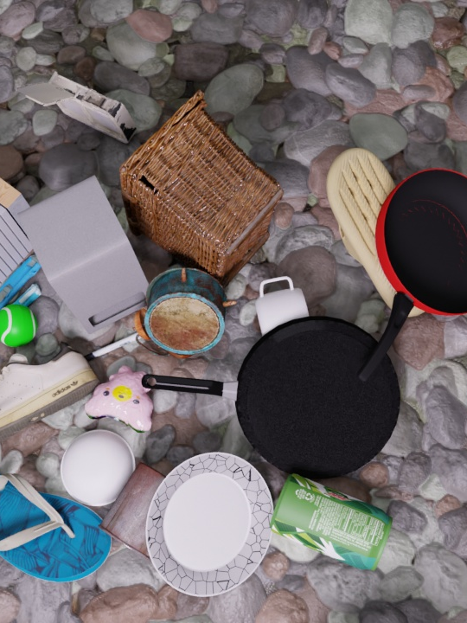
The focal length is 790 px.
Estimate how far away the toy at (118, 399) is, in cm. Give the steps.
Edge pixels: (85, 404), (153, 404)
Real size across the line of sight ~ 10.0 cm
Apparent size = 153 - 85 = 68 px
Distance = focal length * real size / apparent size = 790 * 10.0 / 68 = 116.2 cm
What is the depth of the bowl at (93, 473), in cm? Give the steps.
Edge pixels: (97, 429), (97, 507)
Real size across the line of sight ~ 11.2 cm
Apparent size = 507 - 429 = 78 px
Distance = focal length * real size / apparent size = 790 * 11.2 / 78 = 113.4 cm
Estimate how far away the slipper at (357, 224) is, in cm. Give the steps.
Edge pixels: (379, 159), (381, 297)
Real size across the line of sight ~ 20.3 cm
Apparent size = sqrt((381 - 379)**2 + (297 - 159)**2) = 138 px
Distance = focal length * real size / apparent size = 790 * 20.3 / 138 = 116.2 cm
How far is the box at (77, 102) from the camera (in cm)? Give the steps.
Edge pixels: (27, 85), (134, 133)
Real size across the line of sight ~ 18.6 cm
Apparent size = sqrt((134 - 27)**2 + (133 - 85)**2) = 117 px
Distance = focal length * real size / apparent size = 790 * 18.6 / 117 = 125.6 cm
